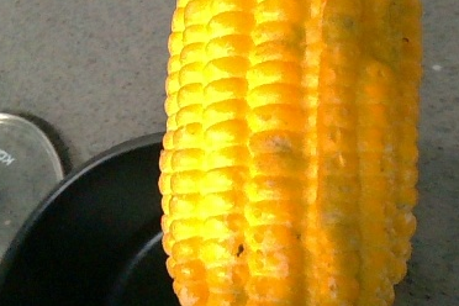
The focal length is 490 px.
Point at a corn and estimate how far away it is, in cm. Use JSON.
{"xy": [290, 156], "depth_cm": 7.5}
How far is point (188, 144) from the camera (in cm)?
8.3
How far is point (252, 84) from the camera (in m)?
0.079
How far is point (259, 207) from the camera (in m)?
0.075
